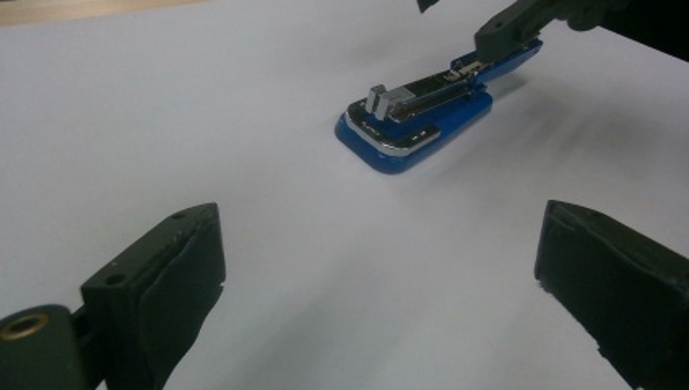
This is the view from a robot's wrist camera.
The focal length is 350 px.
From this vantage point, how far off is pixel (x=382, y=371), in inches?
6in
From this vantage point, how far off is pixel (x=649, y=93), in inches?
14in
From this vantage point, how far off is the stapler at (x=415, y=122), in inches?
9in
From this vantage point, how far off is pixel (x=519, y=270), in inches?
7in
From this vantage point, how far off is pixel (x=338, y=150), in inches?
9in
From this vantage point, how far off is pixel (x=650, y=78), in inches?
15in
